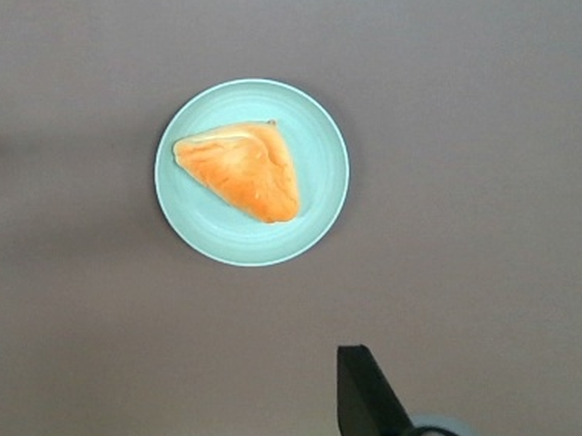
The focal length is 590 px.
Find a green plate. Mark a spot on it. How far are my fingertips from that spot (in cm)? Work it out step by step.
Where the fingertips would meet: at (168, 343), depth ≈ 15.5 cm
Green plate: at (319, 173), depth ≈ 61.8 cm
Forward = object depth − fingertip depth = 61.8 − 15.5 = 46.3 cm
Right of the fingertips ≈ 12.8 cm
Down from the fingertips ≈ -1.9 cm
Straight-line distance = √(forward² + right² + down²) = √(46.3² + 12.8² + (-1.9)²) = 48.1 cm
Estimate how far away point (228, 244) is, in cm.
63.3
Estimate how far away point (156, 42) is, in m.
0.608
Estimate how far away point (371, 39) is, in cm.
60.2
